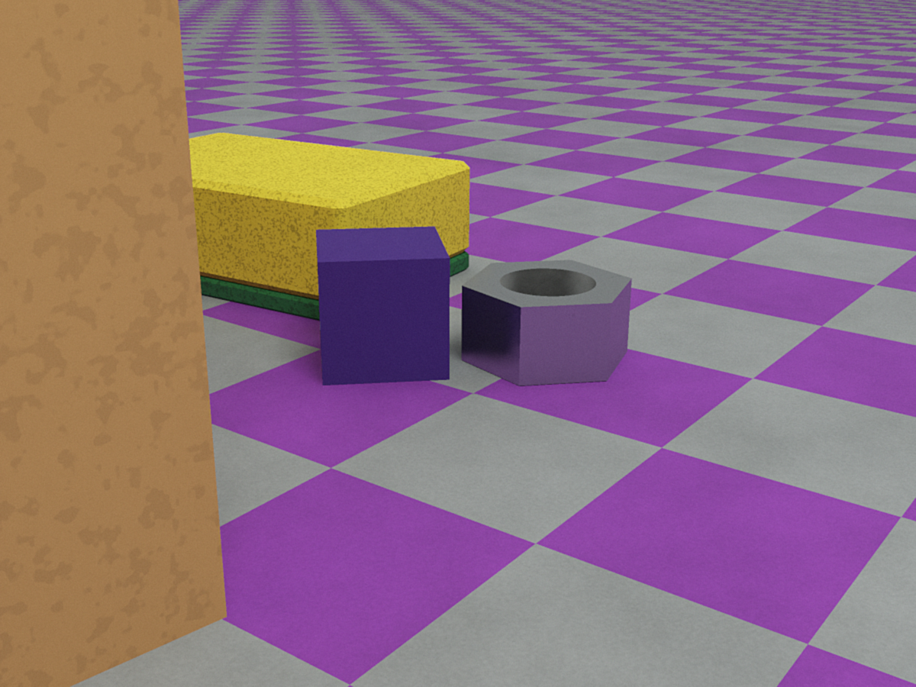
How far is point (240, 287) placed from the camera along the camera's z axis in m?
0.322

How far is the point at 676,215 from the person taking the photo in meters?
0.434

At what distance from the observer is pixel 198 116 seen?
0.674 metres

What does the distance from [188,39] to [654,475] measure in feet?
3.620

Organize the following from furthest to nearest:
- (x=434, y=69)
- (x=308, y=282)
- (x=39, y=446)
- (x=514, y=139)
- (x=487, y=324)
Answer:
(x=434, y=69) > (x=514, y=139) > (x=308, y=282) > (x=487, y=324) > (x=39, y=446)

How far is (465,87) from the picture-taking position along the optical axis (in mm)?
817

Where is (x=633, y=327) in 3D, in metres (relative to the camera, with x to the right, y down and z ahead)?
(0.050, -0.005, 0.307)

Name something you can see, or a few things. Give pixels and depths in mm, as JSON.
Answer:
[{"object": "cube", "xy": [383, 305], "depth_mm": 261}]

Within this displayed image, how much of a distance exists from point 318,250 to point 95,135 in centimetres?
12.6

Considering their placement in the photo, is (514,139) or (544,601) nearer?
(544,601)

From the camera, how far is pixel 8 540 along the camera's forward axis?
145 mm

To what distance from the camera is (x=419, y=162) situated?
346 mm

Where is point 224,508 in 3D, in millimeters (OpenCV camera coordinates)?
(-44, 31, 208)

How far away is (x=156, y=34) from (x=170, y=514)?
69 millimetres

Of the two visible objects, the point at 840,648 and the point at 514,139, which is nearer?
the point at 840,648

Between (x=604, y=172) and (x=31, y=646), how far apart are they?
404 mm

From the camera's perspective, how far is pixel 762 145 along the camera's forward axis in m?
0.587

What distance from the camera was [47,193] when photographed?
137mm
